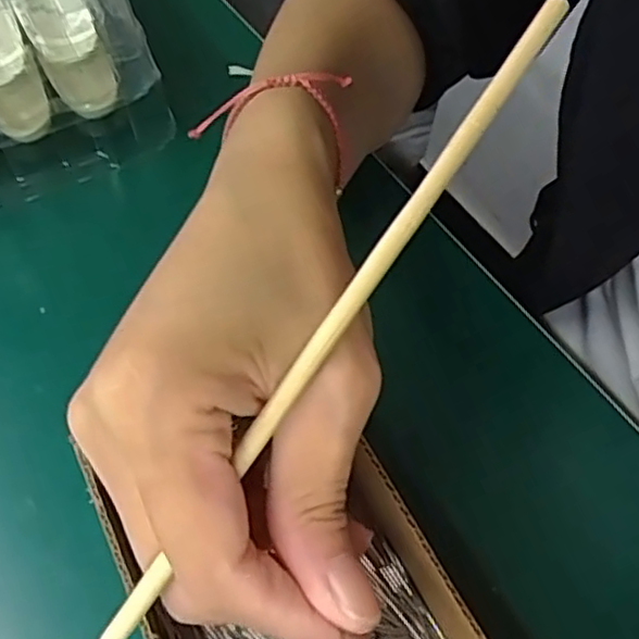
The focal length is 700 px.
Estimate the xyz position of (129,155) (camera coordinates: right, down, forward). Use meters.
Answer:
(-0.086, -0.074, 0.320)

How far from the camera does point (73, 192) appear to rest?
31.9 cm

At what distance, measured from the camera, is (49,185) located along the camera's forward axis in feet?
1.025

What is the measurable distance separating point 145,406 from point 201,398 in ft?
0.038

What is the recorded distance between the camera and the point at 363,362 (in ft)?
0.541

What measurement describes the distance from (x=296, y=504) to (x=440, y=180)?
8.2cm

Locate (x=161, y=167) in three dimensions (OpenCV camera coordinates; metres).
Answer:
(-0.075, -0.072, 0.334)

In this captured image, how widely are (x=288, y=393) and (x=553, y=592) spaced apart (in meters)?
0.218

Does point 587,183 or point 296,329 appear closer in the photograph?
point 296,329

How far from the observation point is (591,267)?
0.957ft

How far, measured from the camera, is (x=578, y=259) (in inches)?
11.14

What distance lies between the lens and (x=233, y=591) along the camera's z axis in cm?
14.4

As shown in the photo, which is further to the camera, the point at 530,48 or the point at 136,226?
the point at 136,226

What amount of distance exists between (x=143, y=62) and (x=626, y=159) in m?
0.196

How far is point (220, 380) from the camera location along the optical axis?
15.0 centimetres

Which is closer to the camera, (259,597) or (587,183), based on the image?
(259,597)

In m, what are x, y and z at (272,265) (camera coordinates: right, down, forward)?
(-0.011, -0.013, 0.165)

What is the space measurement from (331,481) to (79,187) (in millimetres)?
215

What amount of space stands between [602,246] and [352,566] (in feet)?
0.578

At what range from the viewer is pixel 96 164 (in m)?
0.317

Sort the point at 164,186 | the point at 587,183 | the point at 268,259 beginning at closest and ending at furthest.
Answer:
the point at 268,259 → the point at 587,183 → the point at 164,186

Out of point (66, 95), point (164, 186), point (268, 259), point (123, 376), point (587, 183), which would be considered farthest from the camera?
point (164, 186)

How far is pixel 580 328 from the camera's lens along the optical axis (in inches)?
14.36
